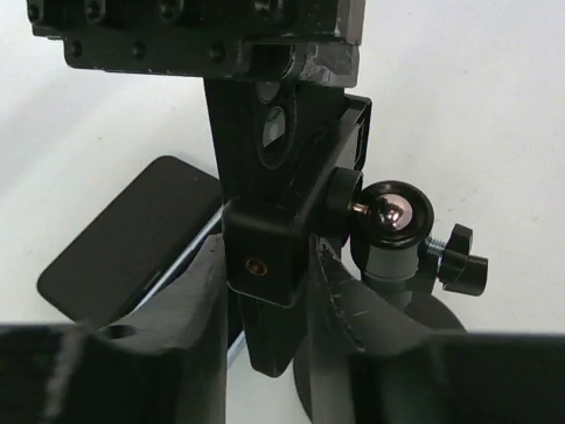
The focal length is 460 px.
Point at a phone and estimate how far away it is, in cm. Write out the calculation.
Location: (150, 231)
Endpoints: (67, 316), (208, 174)
Size in pixels = sqrt((208 - 67)^2 + (316 - 174)^2) = 200 px
Actual size ≈ 15.2 cm
Depth = focal length * actual size / size in pixels = 460 * 15.2 / 200 = 35.0 cm
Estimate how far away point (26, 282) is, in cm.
34.8
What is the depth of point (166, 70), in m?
0.09
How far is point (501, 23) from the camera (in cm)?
50.1
